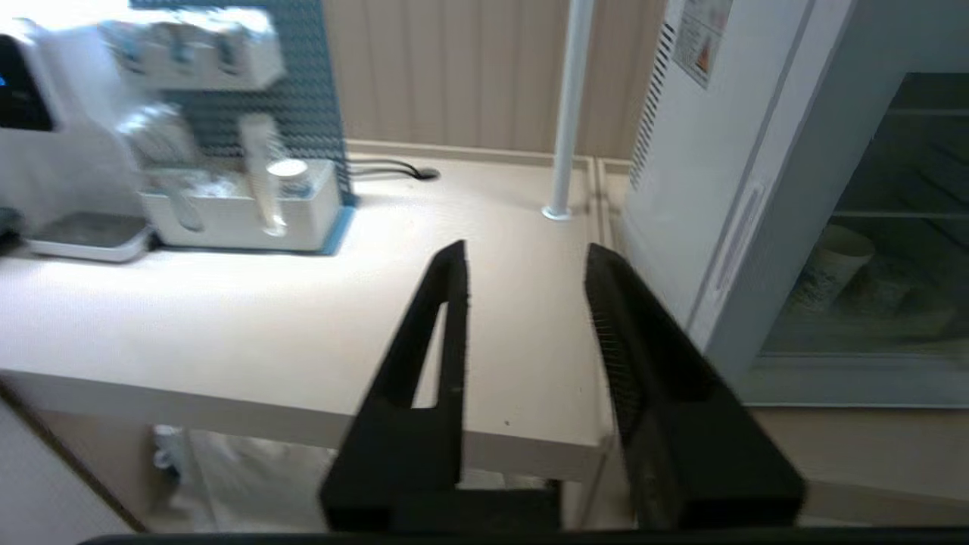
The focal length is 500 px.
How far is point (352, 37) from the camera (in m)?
0.95
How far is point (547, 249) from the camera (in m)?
0.83
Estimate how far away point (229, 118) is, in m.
0.84
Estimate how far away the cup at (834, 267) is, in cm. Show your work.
Physical span ≈ 11.3 cm
Edge pixels: (810, 312), (854, 231)
Apparent span = √((854 − 810)² + (312 − 231)²) = 92 px
Distance = focal length × physical span ÷ apparent span = 500 × 11.3 ÷ 92 = 61.4 cm
